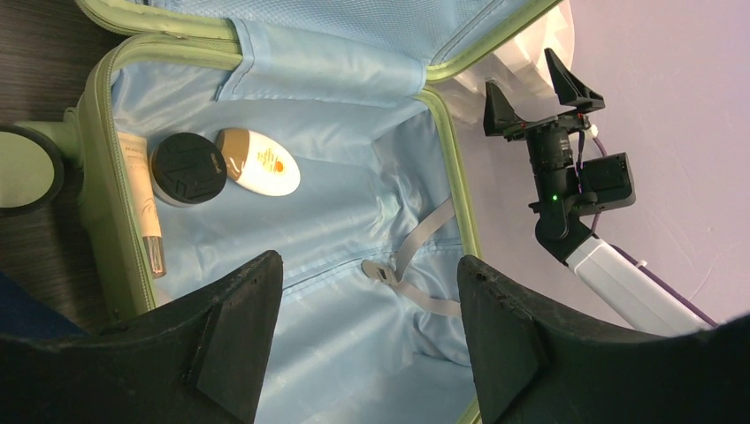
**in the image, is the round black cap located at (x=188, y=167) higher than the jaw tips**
yes

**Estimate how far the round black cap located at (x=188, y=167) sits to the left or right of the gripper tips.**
left 15.9 cm

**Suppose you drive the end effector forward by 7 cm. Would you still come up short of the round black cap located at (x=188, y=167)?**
yes

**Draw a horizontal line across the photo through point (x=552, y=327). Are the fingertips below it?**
no

